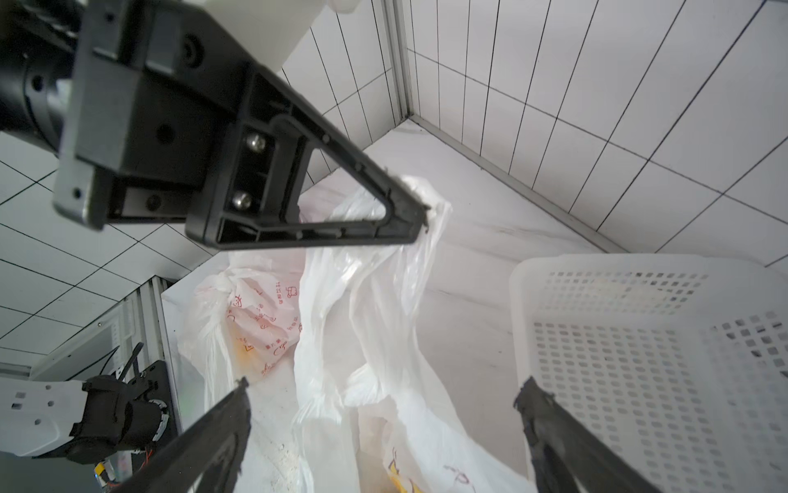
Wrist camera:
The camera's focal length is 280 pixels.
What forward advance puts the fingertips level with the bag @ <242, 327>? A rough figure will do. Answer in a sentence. The along-axis distance from the fingertips to the bag @ <242, 327> works out to 24 centimetres.
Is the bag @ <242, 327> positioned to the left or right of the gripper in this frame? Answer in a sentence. With the gripper as reference, the bag @ <242, 327> sits to the left.
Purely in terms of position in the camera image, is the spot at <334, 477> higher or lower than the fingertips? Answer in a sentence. In the camera image, the spot at <334, 477> appears lower than the fingertips.
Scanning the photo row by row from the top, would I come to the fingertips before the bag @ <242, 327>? No.
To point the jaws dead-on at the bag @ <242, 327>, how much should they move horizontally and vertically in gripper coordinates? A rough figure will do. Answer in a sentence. The in-plane displacement from the gripper axis to the bag @ <242, 327> amounts to 20 centimetres left and 19 centimetres down.
